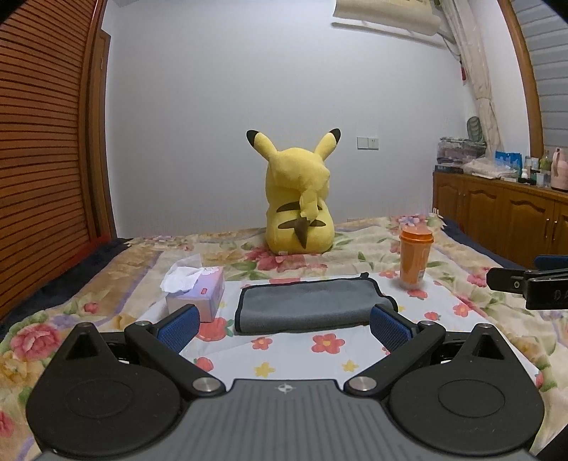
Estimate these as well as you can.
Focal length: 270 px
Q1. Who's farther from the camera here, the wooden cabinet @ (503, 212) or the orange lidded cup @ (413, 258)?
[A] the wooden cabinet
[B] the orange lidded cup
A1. A

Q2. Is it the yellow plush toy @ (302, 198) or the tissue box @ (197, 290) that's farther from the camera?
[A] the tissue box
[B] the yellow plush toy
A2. B

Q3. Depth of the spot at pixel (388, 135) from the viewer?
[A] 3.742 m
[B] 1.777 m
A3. B

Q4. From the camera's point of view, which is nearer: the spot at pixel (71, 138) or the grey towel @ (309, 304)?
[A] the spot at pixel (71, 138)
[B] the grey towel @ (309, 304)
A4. B

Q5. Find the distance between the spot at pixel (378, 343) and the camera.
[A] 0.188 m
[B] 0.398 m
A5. B

